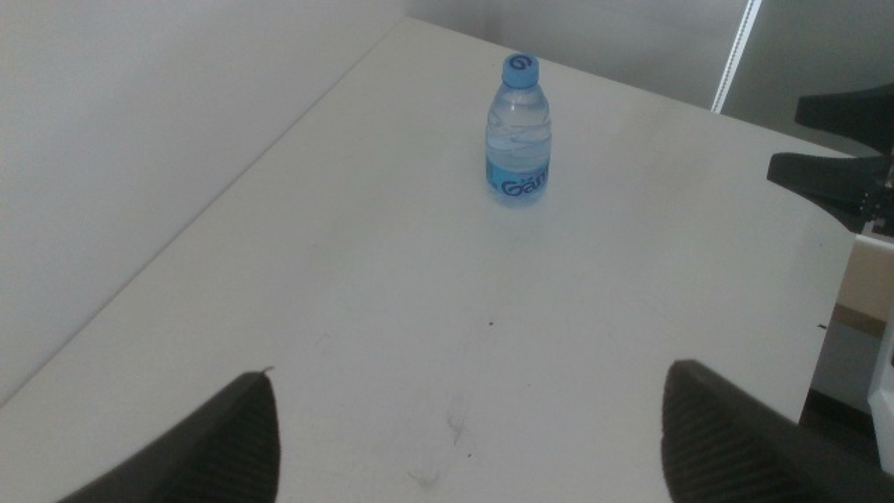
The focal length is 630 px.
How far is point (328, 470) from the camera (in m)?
0.525
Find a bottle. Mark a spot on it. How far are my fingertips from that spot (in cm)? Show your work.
Where the fingertips would meet: at (473, 406), depth ≈ 11.9 cm
Bottle: at (520, 126), depth ≈ 58.2 cm
Ahead = object depth − fingertip depth = 58.2 − 11.9 = 46.3 cm
Right of the fingertips ≈ 5.7 cm
Down from the fingertips ≈ -14.7 cm
Total distance = √(ahead² + right² + down²) = √(46.3² + 5.7² + (-14.7)²) = 48.9 cm
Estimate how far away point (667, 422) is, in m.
0.116
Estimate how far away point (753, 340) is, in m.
0.563
